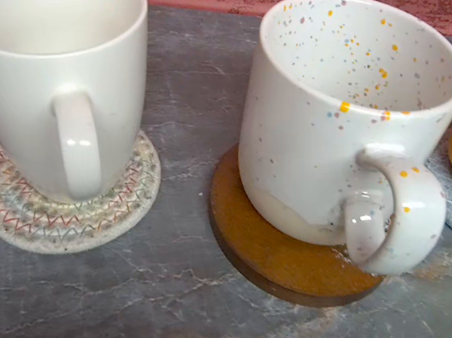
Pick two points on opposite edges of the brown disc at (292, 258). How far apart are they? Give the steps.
Physical size: about 9.0 cm
Opposite edges: (210, 185), (344, 304)
Size in pixels = sqrt((344 - 210)^2 + (304 - 185)^2) = 179 px
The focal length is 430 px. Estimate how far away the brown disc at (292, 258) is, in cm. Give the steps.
Depth = focal length * physical size / size in pixels = 430 * 9.0 / 179 = 21.6 cm
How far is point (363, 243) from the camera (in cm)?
16.7
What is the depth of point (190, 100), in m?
0.321
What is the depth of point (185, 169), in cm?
27.3
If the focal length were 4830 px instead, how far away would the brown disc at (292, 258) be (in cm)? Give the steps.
Depth = focal length * physical size / size in pixels = 4830 * 9.0 / 179 = 242.8 cm
